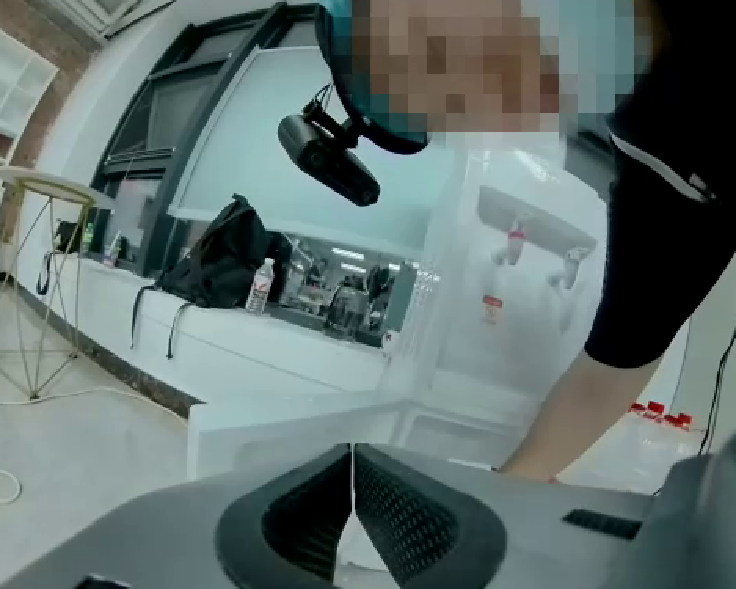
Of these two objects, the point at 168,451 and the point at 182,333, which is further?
the point at 182,333

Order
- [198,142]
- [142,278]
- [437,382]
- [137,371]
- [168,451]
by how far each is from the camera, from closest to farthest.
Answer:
[437,382]
[168,451]
[137,371]
[142,278]
[198,142]

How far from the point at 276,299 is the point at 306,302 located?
0.510ft

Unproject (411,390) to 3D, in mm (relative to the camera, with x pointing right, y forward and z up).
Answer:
(72, 356, -152)

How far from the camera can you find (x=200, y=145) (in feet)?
3.750

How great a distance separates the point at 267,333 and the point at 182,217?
1.034 m

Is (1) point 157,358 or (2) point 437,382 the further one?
(1) point 157,358

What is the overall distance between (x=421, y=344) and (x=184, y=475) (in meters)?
0.673

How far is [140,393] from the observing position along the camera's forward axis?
2.084ft

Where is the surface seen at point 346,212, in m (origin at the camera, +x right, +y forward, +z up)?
(-0.101, 1.111, 0.390)

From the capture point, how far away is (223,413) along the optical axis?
15.0 centimetres

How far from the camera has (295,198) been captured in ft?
3.682

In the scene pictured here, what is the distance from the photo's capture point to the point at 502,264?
385 mm

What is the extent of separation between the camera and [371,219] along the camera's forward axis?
1.106m

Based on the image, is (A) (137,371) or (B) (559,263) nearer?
(B) (559,263)

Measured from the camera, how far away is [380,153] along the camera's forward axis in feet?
3.714

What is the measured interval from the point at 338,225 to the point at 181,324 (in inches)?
30.80

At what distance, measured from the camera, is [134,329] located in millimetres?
664

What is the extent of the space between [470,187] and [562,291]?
0.249m

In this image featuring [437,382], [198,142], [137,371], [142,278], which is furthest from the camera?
[198,142]

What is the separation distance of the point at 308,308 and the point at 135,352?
78.1 centimetres

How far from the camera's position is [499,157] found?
14.57 inches

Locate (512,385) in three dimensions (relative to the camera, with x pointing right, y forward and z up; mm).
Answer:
(257, 363, -152)
